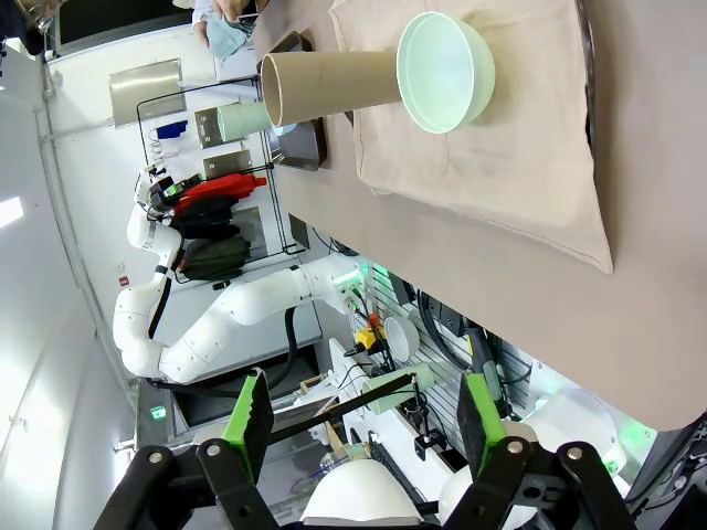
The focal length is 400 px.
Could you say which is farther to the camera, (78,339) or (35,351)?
(78,339)

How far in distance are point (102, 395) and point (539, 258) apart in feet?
13.927

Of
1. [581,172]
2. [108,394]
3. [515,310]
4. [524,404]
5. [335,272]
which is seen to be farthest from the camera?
[108,394]

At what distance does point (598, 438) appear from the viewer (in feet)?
1.436

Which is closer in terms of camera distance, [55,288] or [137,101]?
[55,288]

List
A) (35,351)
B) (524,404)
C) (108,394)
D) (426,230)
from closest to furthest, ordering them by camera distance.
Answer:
(426,230), (524,404), (35,351), (108,394)

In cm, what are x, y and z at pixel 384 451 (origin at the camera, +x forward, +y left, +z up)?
(125.6, -10.2, -59.9)

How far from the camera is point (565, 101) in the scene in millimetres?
264

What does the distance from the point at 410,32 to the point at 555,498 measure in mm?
382

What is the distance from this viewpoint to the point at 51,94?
104.54 inches

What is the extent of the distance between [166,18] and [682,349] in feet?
13.864

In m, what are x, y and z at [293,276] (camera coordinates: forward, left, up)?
(1.093, 0.169, -0.010)

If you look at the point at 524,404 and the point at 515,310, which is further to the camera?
the point at 524,404

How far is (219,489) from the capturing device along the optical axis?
8.0 cm

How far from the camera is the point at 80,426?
104.59 inches

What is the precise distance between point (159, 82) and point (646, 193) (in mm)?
4078

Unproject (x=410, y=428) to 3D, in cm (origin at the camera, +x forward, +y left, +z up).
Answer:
(102.2, -15.1, -42.2)

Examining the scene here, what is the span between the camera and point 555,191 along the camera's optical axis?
11.62 inches

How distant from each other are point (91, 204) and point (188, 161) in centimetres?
110.8

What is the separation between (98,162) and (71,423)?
2408 mm

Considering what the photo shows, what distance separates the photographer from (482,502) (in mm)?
79

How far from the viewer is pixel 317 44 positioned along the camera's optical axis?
2.140ft

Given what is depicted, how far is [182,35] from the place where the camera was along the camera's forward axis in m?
3.160
